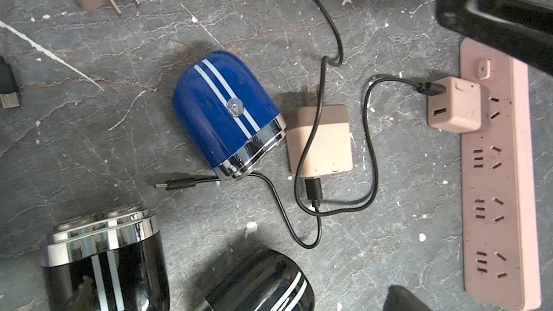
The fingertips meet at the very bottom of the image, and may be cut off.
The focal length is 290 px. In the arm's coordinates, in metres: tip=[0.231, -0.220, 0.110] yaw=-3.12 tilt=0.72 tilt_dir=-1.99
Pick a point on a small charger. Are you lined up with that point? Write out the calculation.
Small charger: at (456, 106)
Spot straight below the gripper: (185, 254)
Offset right in the picture ≈ 0.220 m
Offset up in the picture ≈ 0.102 m
Picture right, in the arm's axes = (cos(yaw), sin(yaw)) = (cos(-3.12), sin(-3.12)) = (-1.000, -0.022)
Picture up, in the arm's axes = (-sin(yaw), cos(yaw)) = (0.022, -1.000)
Move = offset right * picture right + offset up * picture up = 0.220 * (-1.000, -0.022) + 0.102 * (0.022, -1.000) = (-0.218, -0.107) m
Target = tip + move = (0.231, -0.220) + (-0.218, -0.107) = (0.013, -0.327) m
Distance to move = sqrt((-0.218)^2 + (-0.107)^2) = 0.243 m
Lined up (within 0.02 m)? 0.243 >= 0.02, so no
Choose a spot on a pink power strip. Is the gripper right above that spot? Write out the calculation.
Pink power strip: at (494, 209)
Spot straight below the gripper: (185, 254)
Offset right in the picture ≈ 0.257 m
Offset up in the picture ≈ 0.021 m
Picture right, in the arm's axes = (cos(yaw), sin(yaw)) = (cos(-3.12), sin(-3.12)) = (-1.000, -0.022)
Picture up, in the arm's axes = (-sin(yaw), cos(yaw)) = (0.022, -1.000)
Move = offset right * picture right + offset up * picture up = 0.257 * (-1.000, -0.022) + 0.021 * (0.022, -1.000) = (-0.257, -0.027) m
Target = tip + move = (0.231, -0.220) + (-0.257, -0.027) = (-0.026, -0.247) m
Distance to move = sqrt((-0.257)^2 + (-0.027)^2) = 0.258 m
Lined up (within 0.02 m)? 0.258 >= 0.02, so no
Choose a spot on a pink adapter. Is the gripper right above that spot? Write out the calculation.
Pink adapter: at (322, 141)
Spot straight below the gripper: (185, 254)
Offset right in the picture ≈ 0.085 m
Offset up in the picture ≈ 0.067 m
Picture right, in the arm's axes = (cos(yaw), sin(yaw)) = (cos(-3.12), sin(-3.12)) = (-1.000, -0.022)
Picture up, in the arm's axes = (-sin(yaw), cos(yaw)) = (0.022, -1.000)
Move = offset right * picture right + offset up * picture up = 0.085 * (-1.000, -0.022) + 0.067 * (0.022, -1.000) = (-0.084, -0.069) m
Target = tip + move = (0.231, -0.220) + (-0.084, -0.069) = (0.147, -0.289) m
Distance to move = sqrt((-0.084)^2 + (-0.069)^2) = 0.109 m
Lined up (within 0.02 m)? 0.109 >= 0.02, so no
